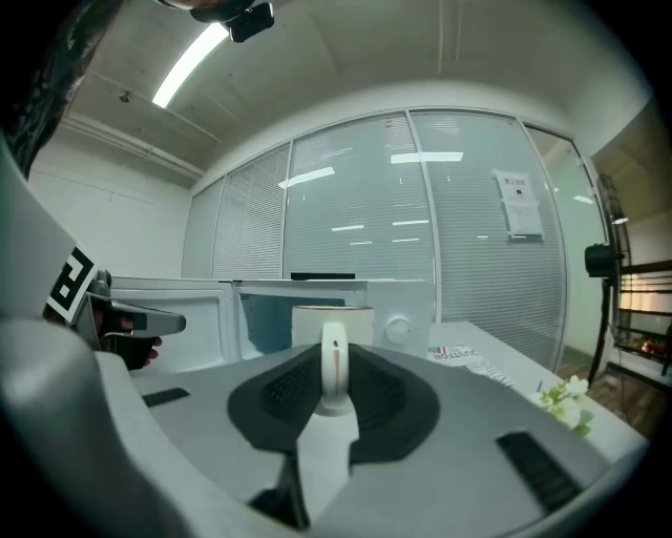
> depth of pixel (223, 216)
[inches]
61.5 in
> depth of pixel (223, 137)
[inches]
75.6 in
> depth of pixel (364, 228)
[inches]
38.9 in
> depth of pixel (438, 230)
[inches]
32.7 in
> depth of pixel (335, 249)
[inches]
41.2 in
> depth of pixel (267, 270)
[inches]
49.1 in
